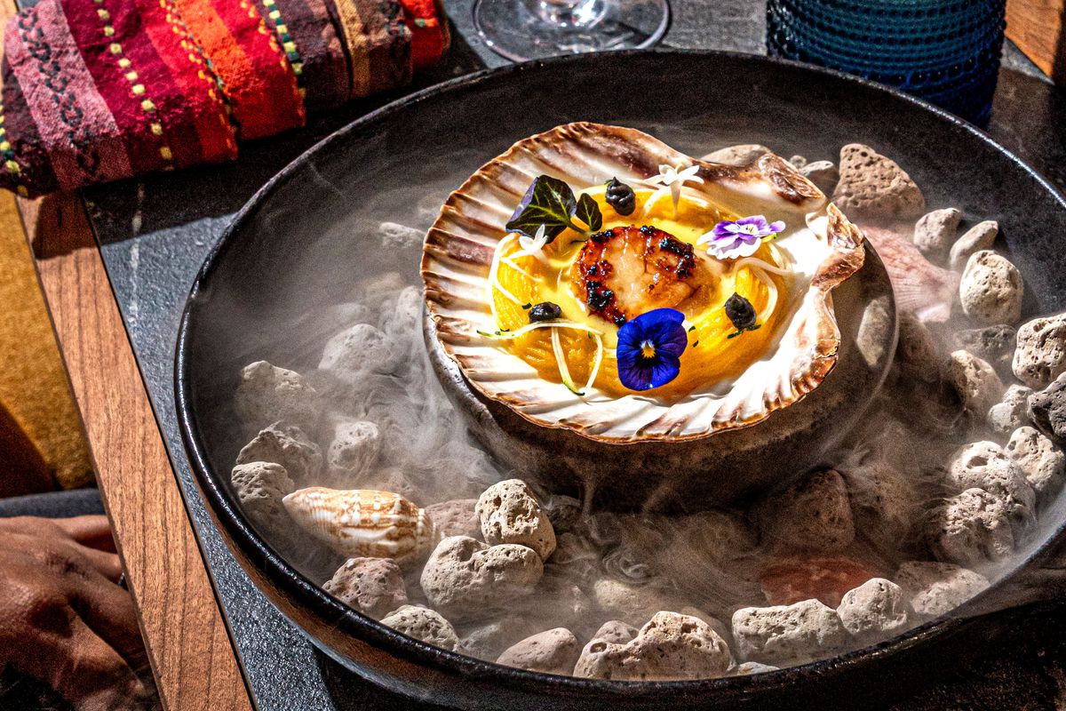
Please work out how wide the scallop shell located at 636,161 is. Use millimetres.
Around 120 mm.
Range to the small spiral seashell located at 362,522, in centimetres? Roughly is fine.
Around 44 cm.
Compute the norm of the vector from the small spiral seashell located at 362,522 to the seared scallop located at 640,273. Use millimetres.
Around 108 mm.
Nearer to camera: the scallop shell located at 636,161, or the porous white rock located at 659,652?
The porous white rock.
